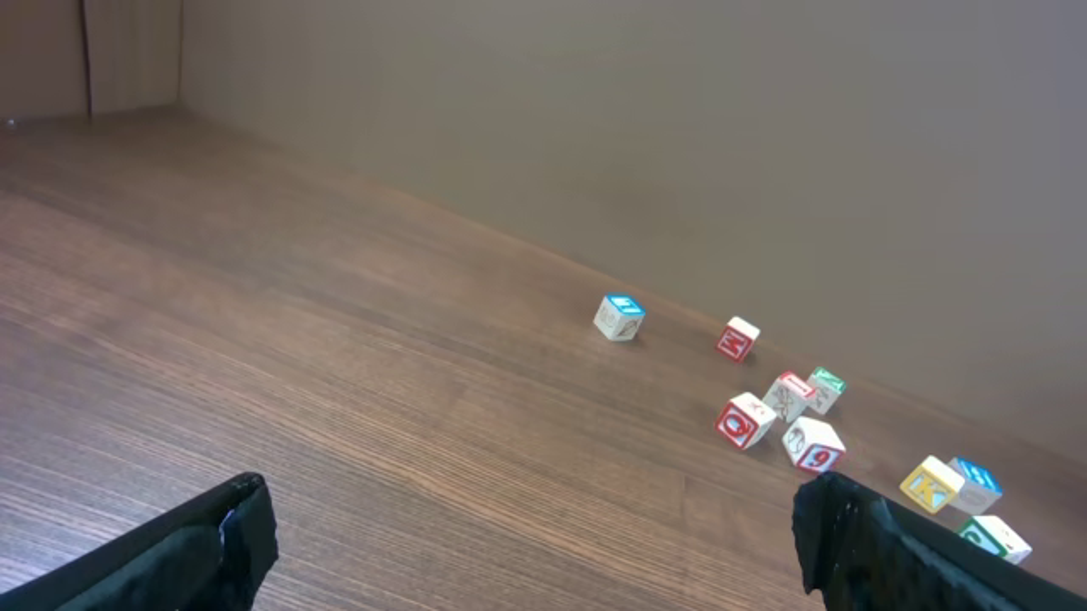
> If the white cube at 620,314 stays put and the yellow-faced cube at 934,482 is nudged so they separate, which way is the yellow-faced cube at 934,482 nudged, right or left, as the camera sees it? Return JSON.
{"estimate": "right"}
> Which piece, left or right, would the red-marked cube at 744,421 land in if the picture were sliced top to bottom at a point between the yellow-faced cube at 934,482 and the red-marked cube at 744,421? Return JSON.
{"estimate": "left"}
